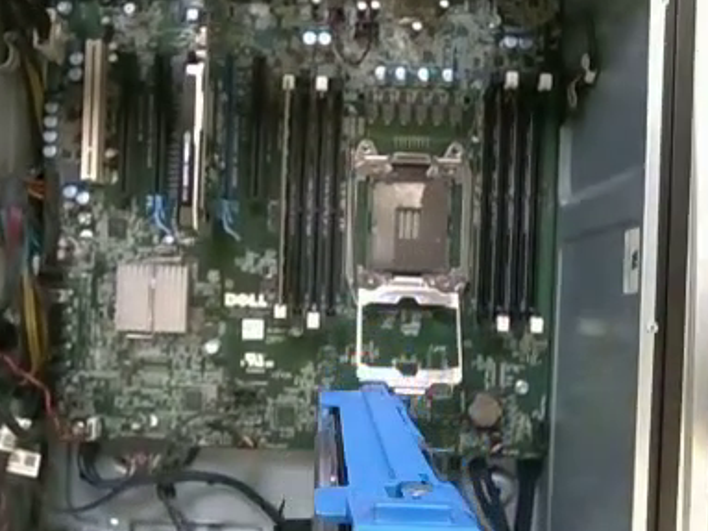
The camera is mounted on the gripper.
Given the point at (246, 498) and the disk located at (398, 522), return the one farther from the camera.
the point at (246, 498)
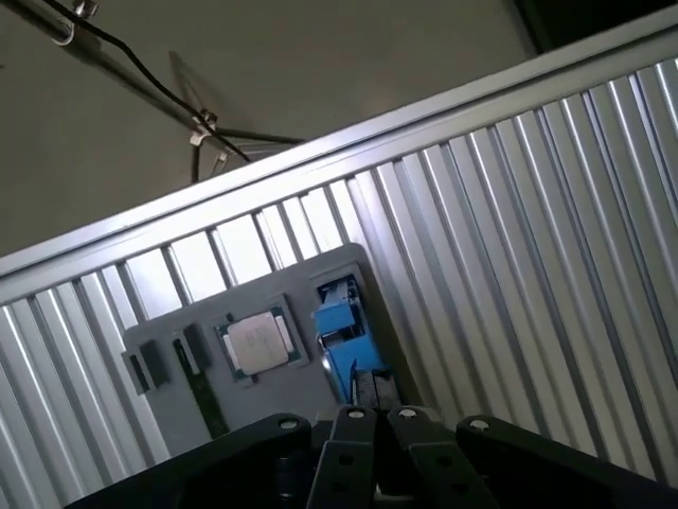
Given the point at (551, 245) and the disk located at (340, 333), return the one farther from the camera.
the point at (551, 245)
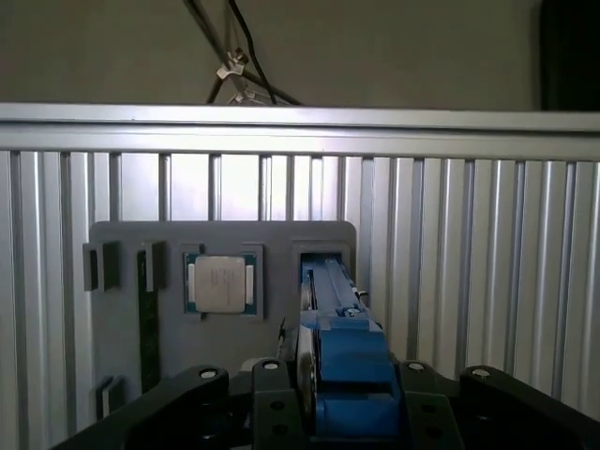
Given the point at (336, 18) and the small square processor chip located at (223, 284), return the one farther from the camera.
the point at (336, 18)
